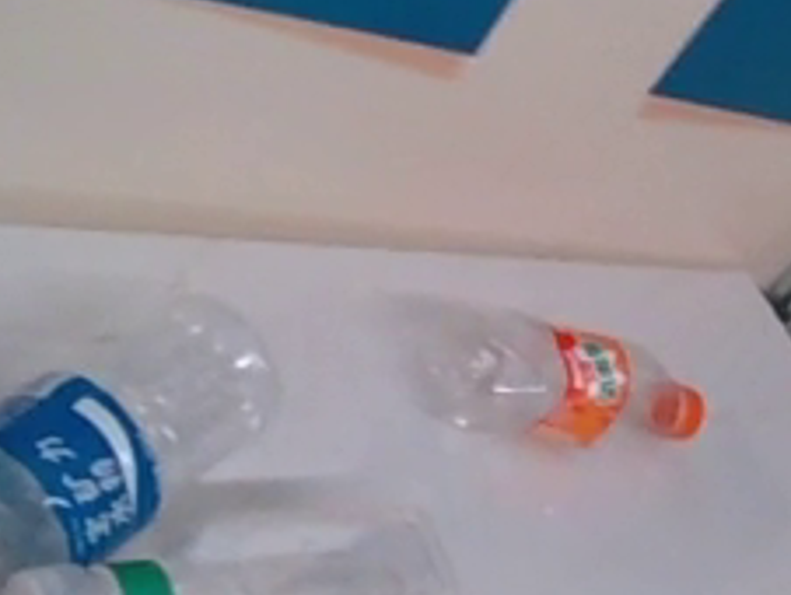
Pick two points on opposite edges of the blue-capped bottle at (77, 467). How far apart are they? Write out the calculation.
Physical size ≈ 6.3 cm
Edge pixels: (26, 389), (126, 541)
Size in the image = sqrt((126 - 26)^2 + (541 - 389)^2) = 182 px
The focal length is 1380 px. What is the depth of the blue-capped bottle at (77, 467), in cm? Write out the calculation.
Distance from the camera = focal length * physical size / size in the image = 1380 * 6.3 / 182 = 47.8 cm
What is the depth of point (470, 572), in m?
0.624
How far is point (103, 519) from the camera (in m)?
0.470
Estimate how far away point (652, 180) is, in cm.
82.6
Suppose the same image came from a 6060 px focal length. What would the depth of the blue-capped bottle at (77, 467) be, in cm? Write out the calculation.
Distance from the camera = focal length * physical size / size in the image = 6060 * 6.3 / 182 = 209.8 cm
